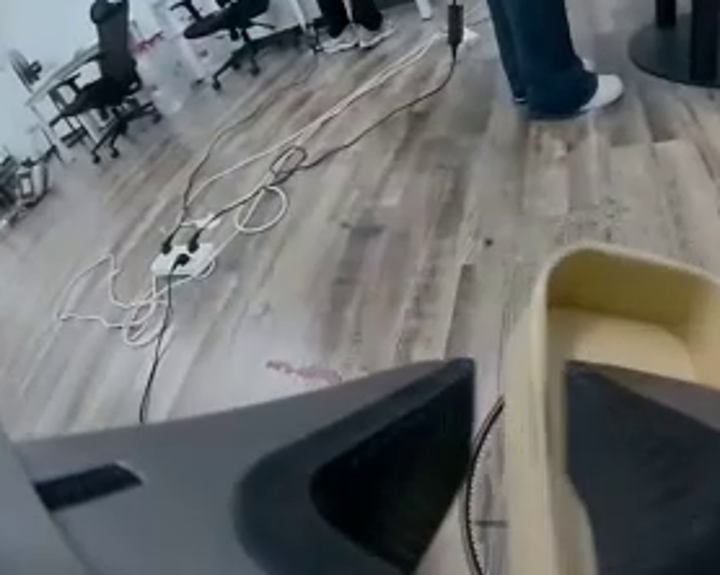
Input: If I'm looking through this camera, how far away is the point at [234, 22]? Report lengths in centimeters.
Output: approx. 230 centimeters
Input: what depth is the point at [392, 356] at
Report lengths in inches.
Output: approx. 27 inches
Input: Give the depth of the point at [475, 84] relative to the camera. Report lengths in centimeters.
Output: approx. 111 centimeters
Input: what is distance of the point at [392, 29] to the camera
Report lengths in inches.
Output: approx. 71 inches
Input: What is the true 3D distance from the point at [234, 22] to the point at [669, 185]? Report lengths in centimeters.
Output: approx. 273 centimeters
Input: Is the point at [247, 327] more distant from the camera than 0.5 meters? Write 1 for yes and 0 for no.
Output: 1
